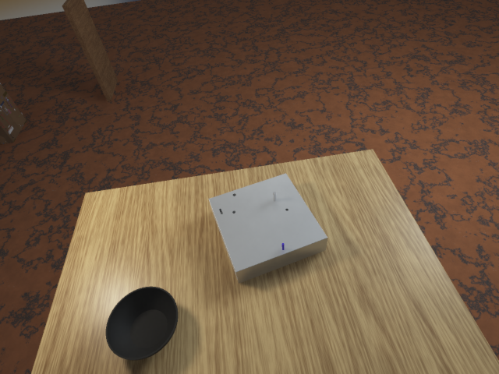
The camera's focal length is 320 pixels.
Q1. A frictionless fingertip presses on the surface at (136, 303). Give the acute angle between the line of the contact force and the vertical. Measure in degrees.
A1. 50

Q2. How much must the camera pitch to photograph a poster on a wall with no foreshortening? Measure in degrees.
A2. 47

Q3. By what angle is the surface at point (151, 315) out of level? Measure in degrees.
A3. 0

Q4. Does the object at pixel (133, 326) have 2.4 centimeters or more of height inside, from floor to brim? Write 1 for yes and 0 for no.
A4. 1

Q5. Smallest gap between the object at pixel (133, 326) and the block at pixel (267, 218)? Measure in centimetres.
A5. 11.8

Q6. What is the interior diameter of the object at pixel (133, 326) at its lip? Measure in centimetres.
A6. 11.9

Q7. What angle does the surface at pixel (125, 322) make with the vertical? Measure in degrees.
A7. 45

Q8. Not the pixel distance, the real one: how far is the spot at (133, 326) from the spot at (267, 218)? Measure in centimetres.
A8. 32.1

